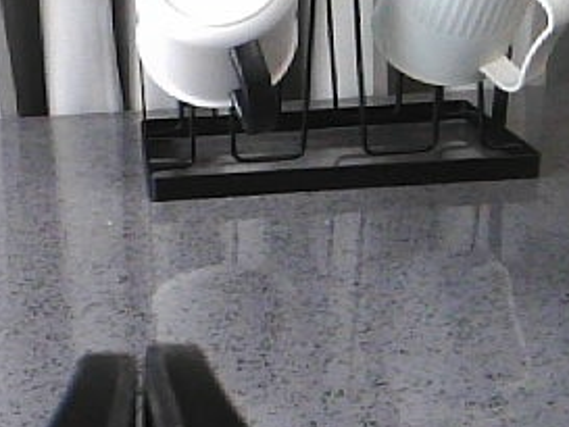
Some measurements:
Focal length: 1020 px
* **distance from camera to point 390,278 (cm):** 48.3
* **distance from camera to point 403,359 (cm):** 41.1
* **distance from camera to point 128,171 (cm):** 63.5
